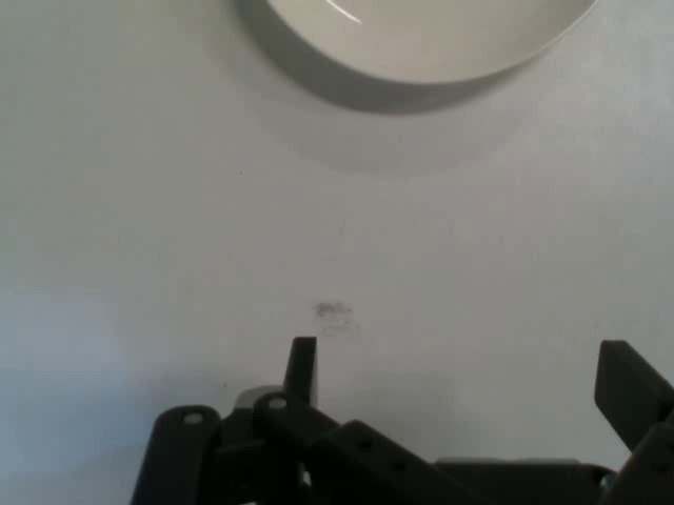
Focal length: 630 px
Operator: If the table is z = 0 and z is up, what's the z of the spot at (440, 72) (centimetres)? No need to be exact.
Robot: about 3 centimeters
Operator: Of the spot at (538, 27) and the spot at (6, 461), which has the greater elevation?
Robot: the spot at (538, 27)
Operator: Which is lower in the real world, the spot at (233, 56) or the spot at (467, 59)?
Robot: the spot at (233, 56)
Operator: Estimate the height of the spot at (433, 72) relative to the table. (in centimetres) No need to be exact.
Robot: about 3 centimeters
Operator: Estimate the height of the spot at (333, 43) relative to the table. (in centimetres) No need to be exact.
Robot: about 3 centimeters
